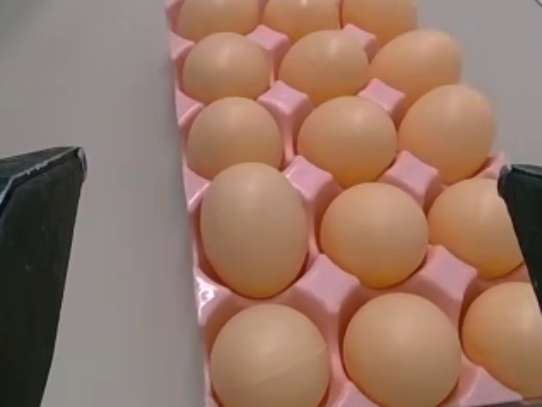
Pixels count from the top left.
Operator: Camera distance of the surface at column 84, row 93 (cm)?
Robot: About 33.1 centimeters from the camera.
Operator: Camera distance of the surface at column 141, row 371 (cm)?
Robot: About 25.1 centimeters from the camera.
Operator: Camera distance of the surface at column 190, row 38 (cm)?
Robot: About 34.4 centimeters from the camera.
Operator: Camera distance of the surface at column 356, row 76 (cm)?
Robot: About 30.3 centimeters from the camera.
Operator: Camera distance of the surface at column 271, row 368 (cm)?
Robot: About 21.1 centimeters from the camera.
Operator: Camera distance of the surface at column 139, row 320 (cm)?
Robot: About 26.2 centimeters from the camera.
